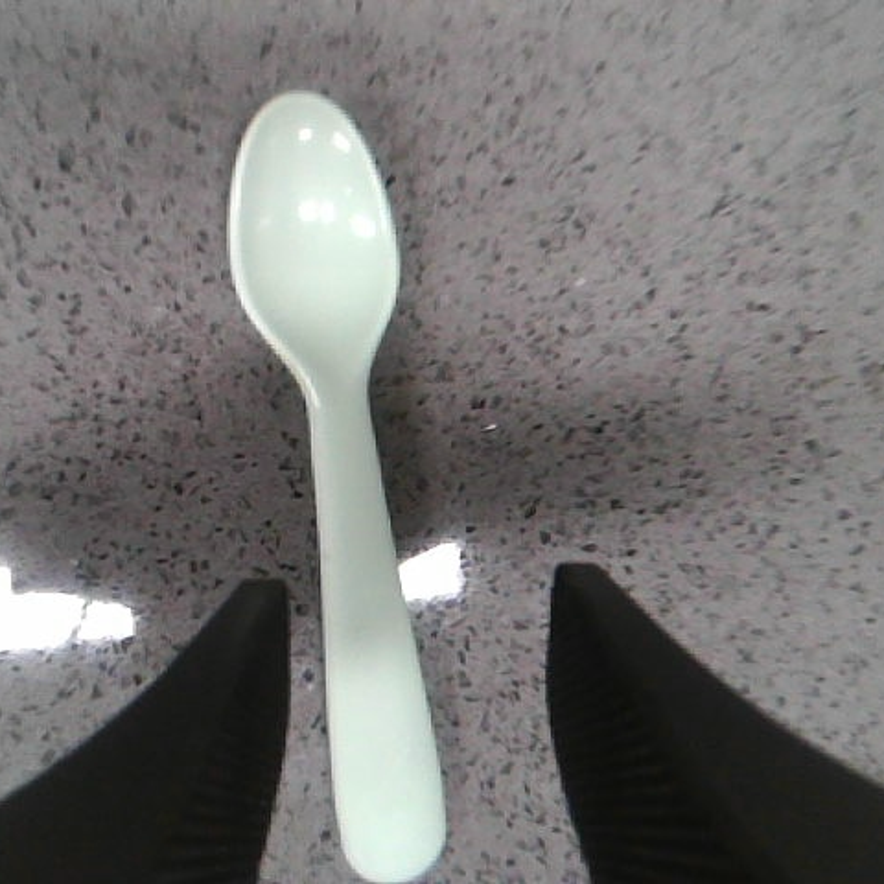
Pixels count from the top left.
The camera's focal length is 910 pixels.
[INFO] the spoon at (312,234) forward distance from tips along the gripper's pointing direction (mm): 80
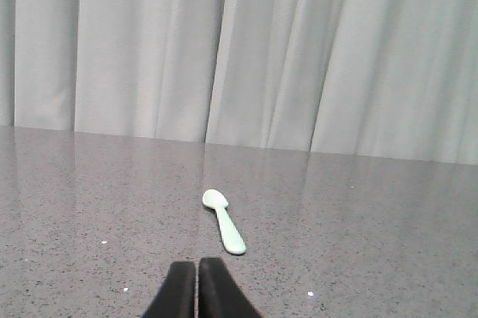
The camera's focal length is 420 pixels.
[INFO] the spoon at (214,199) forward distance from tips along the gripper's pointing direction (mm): 393
